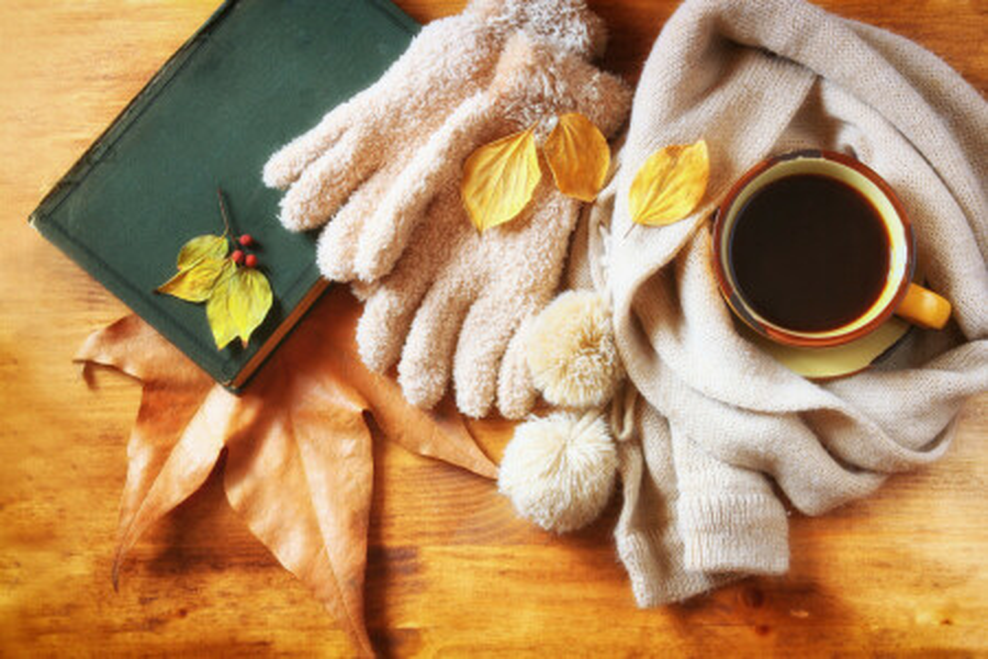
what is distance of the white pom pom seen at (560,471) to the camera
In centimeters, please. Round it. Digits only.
53
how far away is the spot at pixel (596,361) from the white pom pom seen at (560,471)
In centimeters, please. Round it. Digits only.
5
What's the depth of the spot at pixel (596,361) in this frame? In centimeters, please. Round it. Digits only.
53
